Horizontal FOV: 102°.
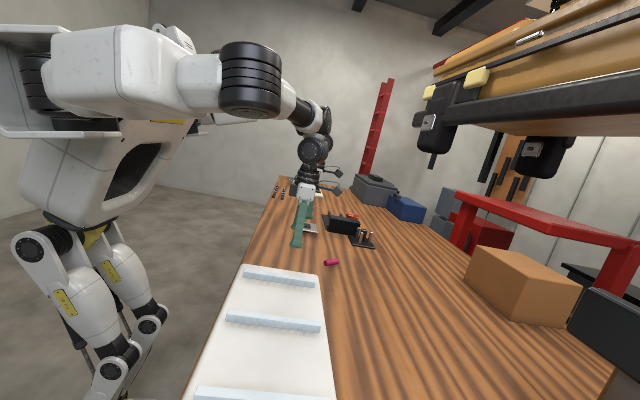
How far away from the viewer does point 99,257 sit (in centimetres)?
92.7

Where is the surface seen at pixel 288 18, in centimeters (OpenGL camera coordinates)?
(-50.2, 289.2, -411.9)

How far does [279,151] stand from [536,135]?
358.9 cm

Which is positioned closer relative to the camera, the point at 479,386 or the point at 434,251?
the point at 479,386

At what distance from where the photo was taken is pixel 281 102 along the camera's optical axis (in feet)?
1.557

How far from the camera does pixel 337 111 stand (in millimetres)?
4525

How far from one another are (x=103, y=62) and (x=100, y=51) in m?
0.016

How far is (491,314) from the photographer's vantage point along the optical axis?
1.041 meters

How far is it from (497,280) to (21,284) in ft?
9.378

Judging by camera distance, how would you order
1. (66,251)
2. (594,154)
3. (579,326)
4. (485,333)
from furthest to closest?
(594,154)
(485,333)
(66,251)
(579,326)

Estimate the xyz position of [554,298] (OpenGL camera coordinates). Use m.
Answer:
(0.913, -0.384, -1.007)

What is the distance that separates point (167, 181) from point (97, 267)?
4.134m

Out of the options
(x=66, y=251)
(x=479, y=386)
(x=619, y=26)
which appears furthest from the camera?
(x=619, y=26)

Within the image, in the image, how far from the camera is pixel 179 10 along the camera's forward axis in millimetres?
3970

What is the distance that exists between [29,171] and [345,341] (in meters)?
0.916

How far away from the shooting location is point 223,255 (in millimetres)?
2707

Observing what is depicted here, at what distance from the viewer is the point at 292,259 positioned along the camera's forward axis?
111.9 centimetres

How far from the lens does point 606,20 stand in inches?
51.13

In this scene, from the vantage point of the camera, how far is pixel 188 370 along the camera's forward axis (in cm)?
142.7

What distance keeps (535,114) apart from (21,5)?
13.659ft

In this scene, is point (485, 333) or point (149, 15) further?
point (149, 15)

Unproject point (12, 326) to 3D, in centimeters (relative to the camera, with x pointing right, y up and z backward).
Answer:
(-172.2, -70.8, -144.8)

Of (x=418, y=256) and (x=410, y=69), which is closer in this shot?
(x=418, y=256)
